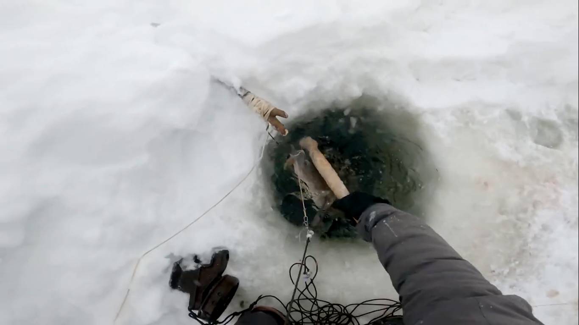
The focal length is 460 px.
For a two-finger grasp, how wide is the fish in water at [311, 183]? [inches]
4.5 in
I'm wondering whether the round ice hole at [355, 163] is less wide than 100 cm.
yes
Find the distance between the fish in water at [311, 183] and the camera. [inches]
62.2 in
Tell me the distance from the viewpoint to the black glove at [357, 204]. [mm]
1346 mm
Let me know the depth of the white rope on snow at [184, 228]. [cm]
143.3 cm
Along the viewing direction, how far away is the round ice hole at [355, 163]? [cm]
170.5 cm
